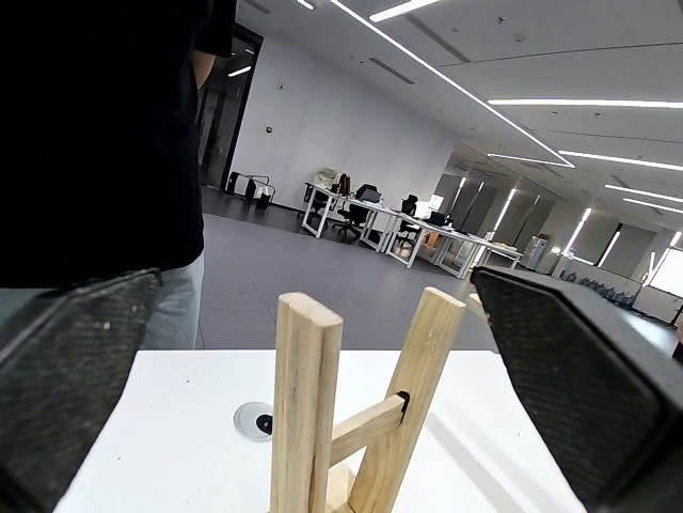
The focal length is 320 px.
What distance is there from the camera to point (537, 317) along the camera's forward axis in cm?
6.9

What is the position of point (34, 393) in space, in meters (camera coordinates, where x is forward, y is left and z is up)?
(0.053, 0.050, -0.021)

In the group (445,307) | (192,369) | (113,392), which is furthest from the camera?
(192,369)

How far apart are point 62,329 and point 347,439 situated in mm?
188

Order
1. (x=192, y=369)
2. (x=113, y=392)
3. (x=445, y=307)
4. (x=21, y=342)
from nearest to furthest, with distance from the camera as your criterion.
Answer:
(x=21, y=342)
(x=113, y=392)
(x=445, y=307)
(x=192, y=369)

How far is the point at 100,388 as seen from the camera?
0.070 metres

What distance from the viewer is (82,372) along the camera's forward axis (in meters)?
0.064

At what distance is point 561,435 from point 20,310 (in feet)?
0.345

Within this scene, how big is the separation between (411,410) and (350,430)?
59mm

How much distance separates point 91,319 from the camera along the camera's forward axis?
0.067 meters

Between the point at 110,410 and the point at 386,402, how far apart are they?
202 mm

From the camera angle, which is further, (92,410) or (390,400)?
(390,400)

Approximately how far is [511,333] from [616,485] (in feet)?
0.108

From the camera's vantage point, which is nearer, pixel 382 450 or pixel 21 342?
pixel 21 342

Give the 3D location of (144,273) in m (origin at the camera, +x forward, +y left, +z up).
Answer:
(0.087, 0.052, -0.001)

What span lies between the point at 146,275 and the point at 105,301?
1.7 cm

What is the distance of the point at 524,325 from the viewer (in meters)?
0.072

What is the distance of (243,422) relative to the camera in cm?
38.0

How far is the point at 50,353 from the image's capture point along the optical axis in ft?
0.183

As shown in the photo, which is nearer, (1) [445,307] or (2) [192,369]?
(1) [445,307]

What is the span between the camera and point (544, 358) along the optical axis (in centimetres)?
6.7

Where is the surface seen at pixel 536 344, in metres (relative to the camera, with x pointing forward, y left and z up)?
(0.069, -0.042, -0.016)

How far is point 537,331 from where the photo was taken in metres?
0.069
